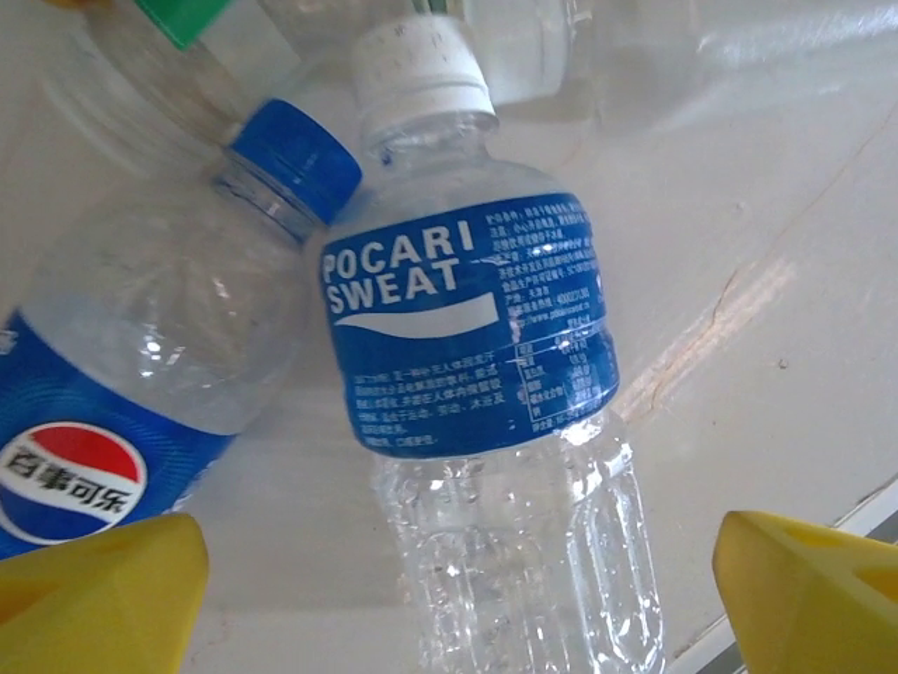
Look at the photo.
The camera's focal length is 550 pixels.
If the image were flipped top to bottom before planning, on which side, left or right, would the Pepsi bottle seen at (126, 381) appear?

left

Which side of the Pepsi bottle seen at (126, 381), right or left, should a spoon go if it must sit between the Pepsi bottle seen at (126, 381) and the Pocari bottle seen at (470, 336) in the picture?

right

